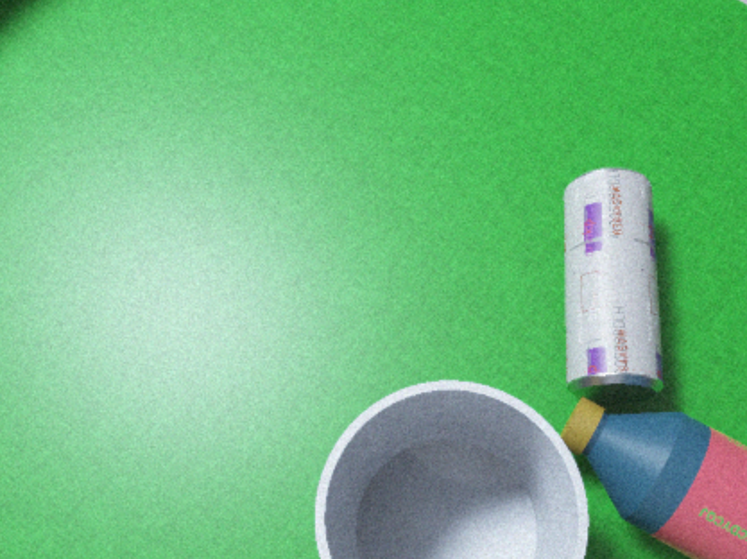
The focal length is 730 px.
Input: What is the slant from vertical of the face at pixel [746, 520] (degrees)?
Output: 72
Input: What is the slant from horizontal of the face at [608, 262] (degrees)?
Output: 16
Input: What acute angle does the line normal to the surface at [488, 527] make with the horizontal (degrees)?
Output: 90
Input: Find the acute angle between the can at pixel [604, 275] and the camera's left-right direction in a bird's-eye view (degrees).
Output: 86
